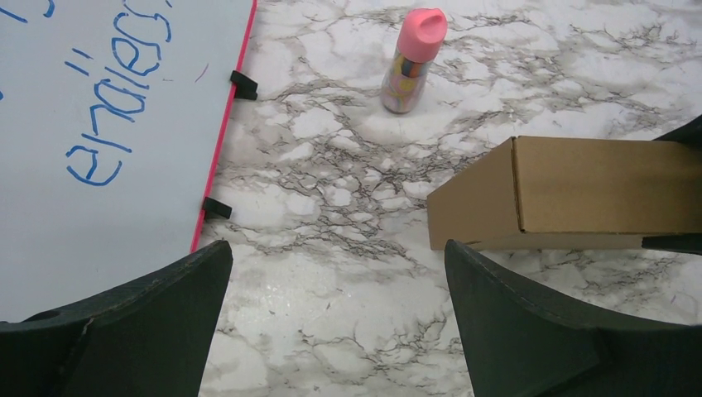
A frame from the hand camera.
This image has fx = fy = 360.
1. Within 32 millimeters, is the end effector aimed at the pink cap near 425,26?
nope
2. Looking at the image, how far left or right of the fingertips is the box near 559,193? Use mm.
right 132 millimeters
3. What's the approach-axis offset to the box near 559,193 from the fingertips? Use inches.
2.4 inches
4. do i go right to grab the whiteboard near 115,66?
nope
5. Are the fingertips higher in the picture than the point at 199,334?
yep
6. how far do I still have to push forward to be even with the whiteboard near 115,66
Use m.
0.204 meters
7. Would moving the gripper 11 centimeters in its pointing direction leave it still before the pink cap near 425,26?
yep
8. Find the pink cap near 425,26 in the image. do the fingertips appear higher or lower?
lower
